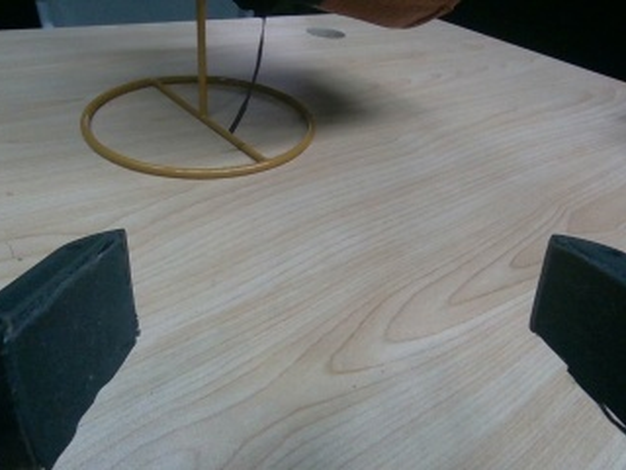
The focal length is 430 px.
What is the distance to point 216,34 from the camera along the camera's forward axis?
481 mm

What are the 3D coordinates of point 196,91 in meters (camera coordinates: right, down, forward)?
(-0.096, -0.118, 0.345)

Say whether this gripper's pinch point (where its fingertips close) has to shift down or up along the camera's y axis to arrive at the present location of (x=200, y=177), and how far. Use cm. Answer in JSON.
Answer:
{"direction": "up", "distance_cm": 4.1}

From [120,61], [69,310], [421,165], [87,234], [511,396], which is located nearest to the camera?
[69,310]

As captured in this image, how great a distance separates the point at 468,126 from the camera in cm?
35.6

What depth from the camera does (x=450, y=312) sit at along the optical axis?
0.615ft

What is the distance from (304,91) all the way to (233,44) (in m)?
0.139

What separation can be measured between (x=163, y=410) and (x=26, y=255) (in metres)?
0.101

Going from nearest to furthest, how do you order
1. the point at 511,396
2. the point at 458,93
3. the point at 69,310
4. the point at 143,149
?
1. the point at 69,310
2. the point at 511,396
3. the point at 143,149
4. the point at 458,93

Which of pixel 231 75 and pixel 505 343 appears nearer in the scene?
pixel 505 343

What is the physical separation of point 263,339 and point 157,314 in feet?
0.142

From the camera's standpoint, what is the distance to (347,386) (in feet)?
0.499

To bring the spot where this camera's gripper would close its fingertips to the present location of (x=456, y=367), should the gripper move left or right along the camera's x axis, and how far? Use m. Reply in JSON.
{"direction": "right", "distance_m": 0.051}

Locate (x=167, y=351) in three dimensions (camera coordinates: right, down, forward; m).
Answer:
(-0.053, 0.043, 0.153)

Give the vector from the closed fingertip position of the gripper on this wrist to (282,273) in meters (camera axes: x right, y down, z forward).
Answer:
(-0.018, 0.010, 0.079)

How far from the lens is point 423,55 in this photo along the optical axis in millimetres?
510

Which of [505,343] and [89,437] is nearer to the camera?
[89,437]

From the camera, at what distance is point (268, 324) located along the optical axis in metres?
0.169

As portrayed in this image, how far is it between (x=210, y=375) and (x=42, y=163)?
0.175 metres

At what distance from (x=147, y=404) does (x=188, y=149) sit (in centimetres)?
17.4

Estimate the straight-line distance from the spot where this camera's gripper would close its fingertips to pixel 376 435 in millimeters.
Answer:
66

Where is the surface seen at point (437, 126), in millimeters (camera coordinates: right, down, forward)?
(100, -88, 348)

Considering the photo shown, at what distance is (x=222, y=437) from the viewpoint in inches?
5.19

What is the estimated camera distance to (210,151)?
271 millimetres

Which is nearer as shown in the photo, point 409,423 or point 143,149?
point 409,423

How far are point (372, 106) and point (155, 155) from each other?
0.192 metres

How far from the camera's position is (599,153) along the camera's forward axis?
1.131ft
